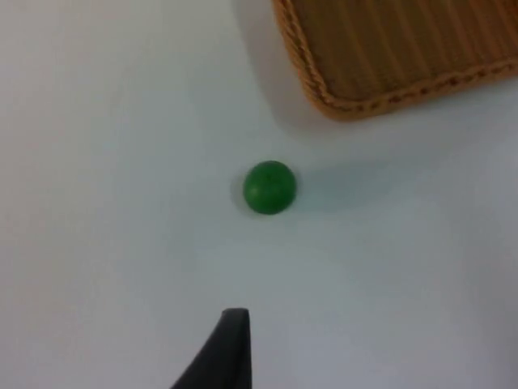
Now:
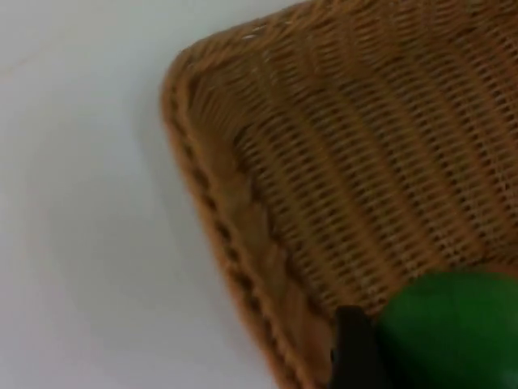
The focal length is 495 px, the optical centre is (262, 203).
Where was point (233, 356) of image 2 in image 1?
[272, 115]
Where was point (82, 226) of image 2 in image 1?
[186, 34]
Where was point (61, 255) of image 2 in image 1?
[171, 47]
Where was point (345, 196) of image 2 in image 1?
[352, 35]
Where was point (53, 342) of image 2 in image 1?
[162, 92]
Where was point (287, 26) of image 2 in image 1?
out of view
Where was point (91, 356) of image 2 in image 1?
[185, 103]
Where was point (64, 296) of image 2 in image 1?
[171, 69]
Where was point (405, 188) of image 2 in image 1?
[390, 36]
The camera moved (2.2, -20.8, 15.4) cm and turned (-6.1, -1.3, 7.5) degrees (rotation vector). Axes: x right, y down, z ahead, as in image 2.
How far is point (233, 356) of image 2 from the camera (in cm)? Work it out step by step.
Same point in image 1: (272, 115)
Lens distortion: small
With the camera's turn undone = (272, 115) rotated by (6.1, 1.3, -7.5) degrees = (268, 58)
Shift in y = 58 − 356 = -298 px
Pixels from centre = 58 − 203 = -145 px
Depth = (focal length × move down − pixels from centre × move ahead) ÷ shift = (495 × (-20.8) − (-145) × 15.4) ÷ (-298) = (-10296 − (-2233)) ÷ (-298) = -8063 ÷ (-298) = 27.1 cm
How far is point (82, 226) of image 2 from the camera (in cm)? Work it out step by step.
Same point in image 1: (186, 34)
Lens distortion: small
With the camera's turn undone = (186, 34) rotated by (6.1, 1.3, -7.5) degrees = (169, -15)
Shift in y = -15 − 226 = -241 px
Pixels from centre = -15 − 203 = -218 px
Depth = (focal length × move down − pixels from centre × move ahead) ÷ shift = (495 × (-20.8) − (-218) × 15.4) ÷ (-241) = (-10296 − (-3357.2)) ÷ (-241) = -6938.8 ÷ (-241) = 28.8 cm
